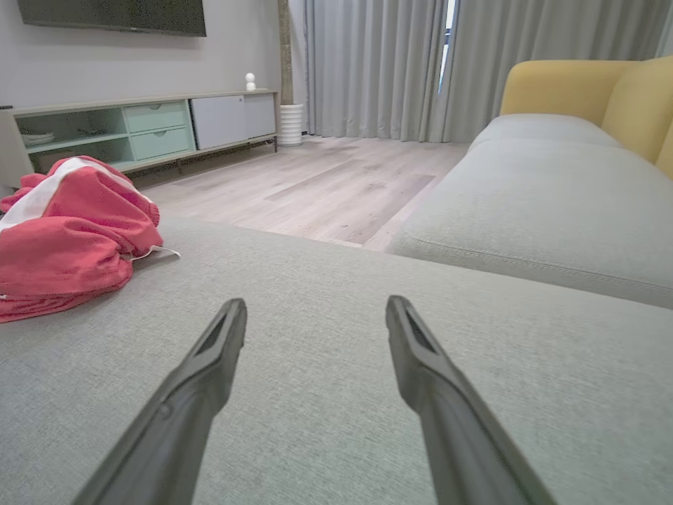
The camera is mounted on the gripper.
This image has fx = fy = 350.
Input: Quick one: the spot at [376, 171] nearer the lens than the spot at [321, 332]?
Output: no
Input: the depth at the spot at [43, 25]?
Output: I'd estimate 1.68 m.
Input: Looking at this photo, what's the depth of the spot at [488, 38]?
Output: About 3.14 m from the camera.
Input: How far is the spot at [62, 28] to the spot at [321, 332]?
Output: It's about 2.49 m.
